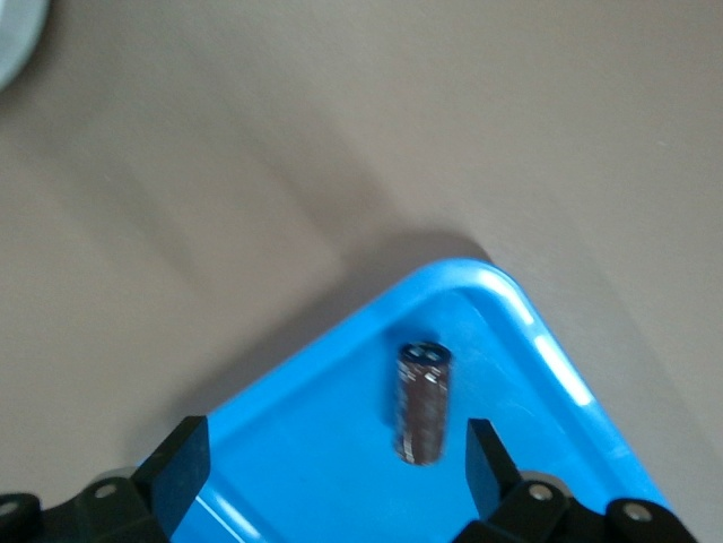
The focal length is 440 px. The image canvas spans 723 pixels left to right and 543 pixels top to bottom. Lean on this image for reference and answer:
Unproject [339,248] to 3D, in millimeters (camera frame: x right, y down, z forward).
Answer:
(-14, -15, 235)

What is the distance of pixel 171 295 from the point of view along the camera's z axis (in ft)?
0.801

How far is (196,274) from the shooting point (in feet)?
0.789

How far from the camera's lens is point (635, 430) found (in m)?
0.262

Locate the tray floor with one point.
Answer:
[340,454]

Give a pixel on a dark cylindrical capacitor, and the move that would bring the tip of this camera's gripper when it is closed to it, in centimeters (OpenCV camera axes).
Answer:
(423, 403), offset (4.0, 0.3, 5.9)

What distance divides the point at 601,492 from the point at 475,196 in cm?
20.5

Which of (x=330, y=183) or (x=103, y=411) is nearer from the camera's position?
(x=330, y=183)

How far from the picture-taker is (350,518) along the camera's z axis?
0.283 metres

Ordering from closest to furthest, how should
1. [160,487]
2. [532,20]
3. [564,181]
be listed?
[160,487]
[532,20]
[564,181]

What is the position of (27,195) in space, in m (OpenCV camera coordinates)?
(-0.179, -0.043, 0.230)

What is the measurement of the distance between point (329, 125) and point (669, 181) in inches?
6.90

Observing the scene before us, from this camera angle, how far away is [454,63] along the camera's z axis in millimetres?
208

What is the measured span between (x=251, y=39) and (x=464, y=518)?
304mm

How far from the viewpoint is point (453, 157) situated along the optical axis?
22.0cm

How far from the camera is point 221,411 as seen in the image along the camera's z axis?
8.96 inches

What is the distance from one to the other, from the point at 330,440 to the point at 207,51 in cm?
22.2

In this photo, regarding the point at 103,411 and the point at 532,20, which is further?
the point at 103,411

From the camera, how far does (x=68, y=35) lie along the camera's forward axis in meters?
0.208
